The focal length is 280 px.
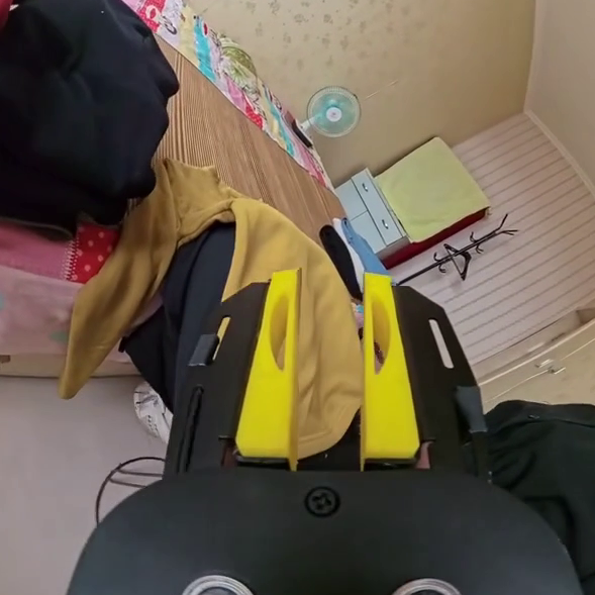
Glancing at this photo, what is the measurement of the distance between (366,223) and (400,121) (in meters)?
1.295

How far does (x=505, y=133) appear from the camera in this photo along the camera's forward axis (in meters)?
2.831

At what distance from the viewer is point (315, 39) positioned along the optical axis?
168.0 centimetres

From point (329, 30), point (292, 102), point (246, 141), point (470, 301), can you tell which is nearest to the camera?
point (246, 141)

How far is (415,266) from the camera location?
11.534ft

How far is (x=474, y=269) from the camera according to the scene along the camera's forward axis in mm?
3115

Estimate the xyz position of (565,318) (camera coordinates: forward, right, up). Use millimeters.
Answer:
(2424, 3166, -314)

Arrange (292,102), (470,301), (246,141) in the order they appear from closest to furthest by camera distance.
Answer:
(246,141), (292,102), (470,301)

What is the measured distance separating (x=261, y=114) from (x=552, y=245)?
3.546m

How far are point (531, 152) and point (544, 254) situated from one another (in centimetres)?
145.1

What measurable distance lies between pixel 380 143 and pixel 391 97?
66.3 cm

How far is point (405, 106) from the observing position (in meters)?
2.518

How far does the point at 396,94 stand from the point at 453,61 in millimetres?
729

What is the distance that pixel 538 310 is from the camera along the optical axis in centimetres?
265.0

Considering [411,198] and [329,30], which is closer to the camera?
[329,30]

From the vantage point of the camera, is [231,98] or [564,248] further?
[564,248]

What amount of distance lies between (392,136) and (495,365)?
10.017 feet

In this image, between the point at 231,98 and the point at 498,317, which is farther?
the point at 498,317

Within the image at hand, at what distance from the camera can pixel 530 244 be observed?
2709 millimetres

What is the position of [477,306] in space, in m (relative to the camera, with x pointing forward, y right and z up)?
(3.101, 2.238, -0.139)

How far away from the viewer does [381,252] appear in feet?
10.629

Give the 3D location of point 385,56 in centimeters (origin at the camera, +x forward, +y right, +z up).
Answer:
(189.9, 72.2, 216.8)

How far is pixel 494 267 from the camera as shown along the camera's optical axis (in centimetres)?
297.4
